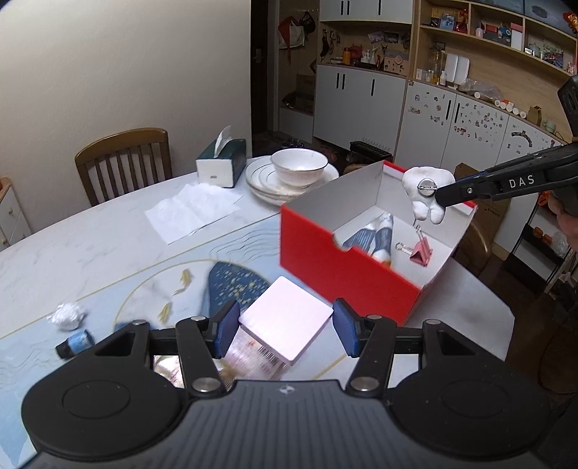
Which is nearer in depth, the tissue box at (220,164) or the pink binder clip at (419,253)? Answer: The pink binder clip
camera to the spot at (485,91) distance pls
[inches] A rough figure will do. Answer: Around 51 inches
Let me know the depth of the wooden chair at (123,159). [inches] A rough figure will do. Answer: Around 42 inches
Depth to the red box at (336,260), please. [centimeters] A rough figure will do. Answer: Around 32 centimeters
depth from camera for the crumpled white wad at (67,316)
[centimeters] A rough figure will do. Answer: Around 28 centimeters
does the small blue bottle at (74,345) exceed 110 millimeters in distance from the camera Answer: Yes
